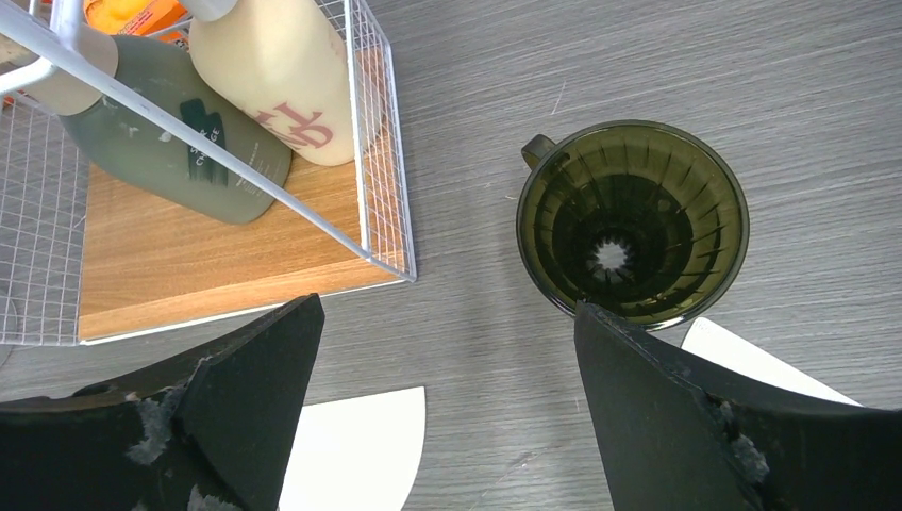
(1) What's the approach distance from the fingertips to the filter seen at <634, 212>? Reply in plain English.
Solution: The along-axis distance from the fingertips to the filter seen at <634, 212> works out to 111 millimetres.
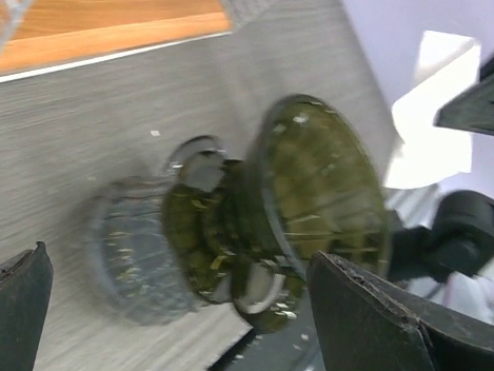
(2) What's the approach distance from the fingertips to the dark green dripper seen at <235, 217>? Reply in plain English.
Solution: The along-axis distance from the fingertips to the dark green dripper seen at <235, 217> works out to 51 millimetres.
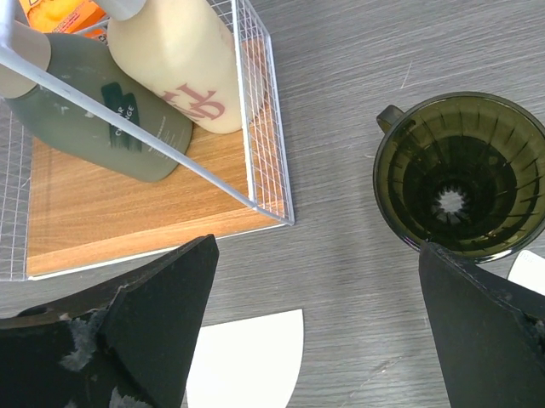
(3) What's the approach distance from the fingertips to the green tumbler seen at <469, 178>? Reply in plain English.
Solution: The along-axis distance from the fingertips to the green tumbler seen at <469, 178> works out to 110 millimetres.
